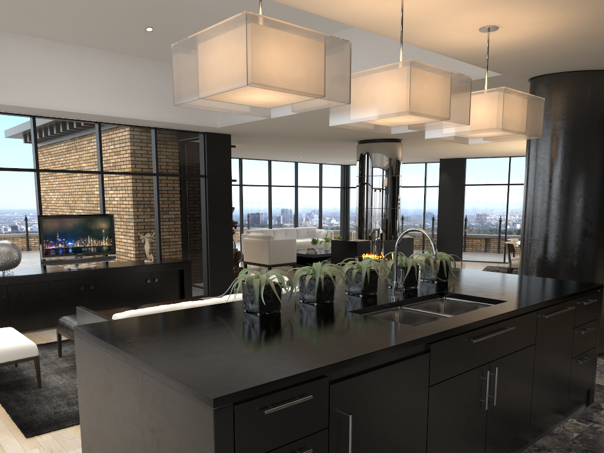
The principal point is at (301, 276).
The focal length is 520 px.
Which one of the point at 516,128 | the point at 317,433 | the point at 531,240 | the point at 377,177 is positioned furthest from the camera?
the point at 377,177

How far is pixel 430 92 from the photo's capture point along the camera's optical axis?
258 cm

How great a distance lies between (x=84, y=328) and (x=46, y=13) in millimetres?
5061

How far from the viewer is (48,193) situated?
708 cm

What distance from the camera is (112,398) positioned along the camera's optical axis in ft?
6.88

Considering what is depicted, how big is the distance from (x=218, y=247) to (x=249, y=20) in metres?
7.15

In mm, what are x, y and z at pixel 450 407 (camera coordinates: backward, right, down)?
(-2394, 685, 604)

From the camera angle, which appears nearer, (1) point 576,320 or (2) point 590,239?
(1) point 576,320

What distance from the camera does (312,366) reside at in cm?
180

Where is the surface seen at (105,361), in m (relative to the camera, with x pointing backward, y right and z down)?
(-2.12, -0.80, 0.35)

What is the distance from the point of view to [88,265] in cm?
707

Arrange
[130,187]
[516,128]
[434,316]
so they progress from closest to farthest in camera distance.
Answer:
[434,316]
[516,128]
[130,187]

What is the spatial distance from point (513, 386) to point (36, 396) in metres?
3.71

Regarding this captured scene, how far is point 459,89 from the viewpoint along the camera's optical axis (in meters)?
2.75

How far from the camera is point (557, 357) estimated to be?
124 inches

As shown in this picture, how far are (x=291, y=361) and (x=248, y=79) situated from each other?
1018 millimetres

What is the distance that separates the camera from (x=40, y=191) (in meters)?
6.97

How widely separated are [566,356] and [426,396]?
1.51 metres

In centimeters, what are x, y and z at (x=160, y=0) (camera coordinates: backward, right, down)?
(-596, -162, -316)

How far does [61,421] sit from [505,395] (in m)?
3.09

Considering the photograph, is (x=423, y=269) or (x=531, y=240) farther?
(x=531, y=240)

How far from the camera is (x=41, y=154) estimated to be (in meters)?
6.98

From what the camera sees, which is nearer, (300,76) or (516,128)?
(300,76)
